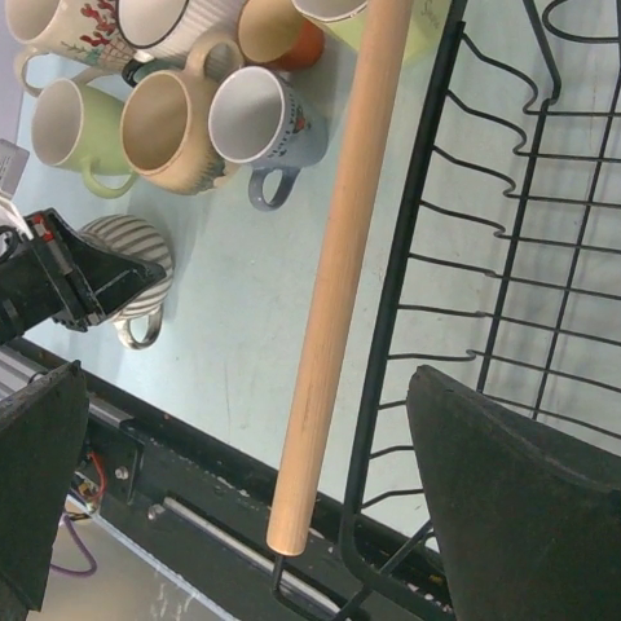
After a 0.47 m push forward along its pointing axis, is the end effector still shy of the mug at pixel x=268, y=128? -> no
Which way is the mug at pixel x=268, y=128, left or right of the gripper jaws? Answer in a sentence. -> The lateral correction needed for the mug at pixel x=268, y=128 is to the right.
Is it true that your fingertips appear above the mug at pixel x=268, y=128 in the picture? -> No.
